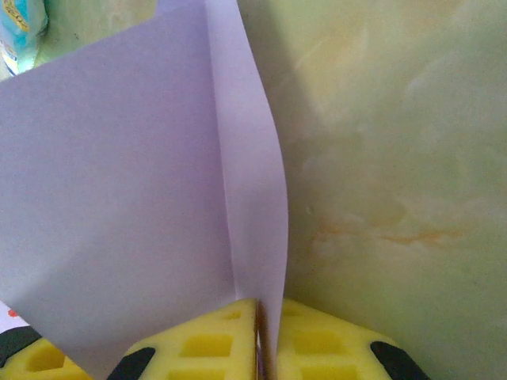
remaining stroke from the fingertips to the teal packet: 4.1 in
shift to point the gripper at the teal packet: left: 4.6 in, then up: 3.4 in
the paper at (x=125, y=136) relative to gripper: left: 1.4 in, then up: 2.0 in, then forward: 0.3 in
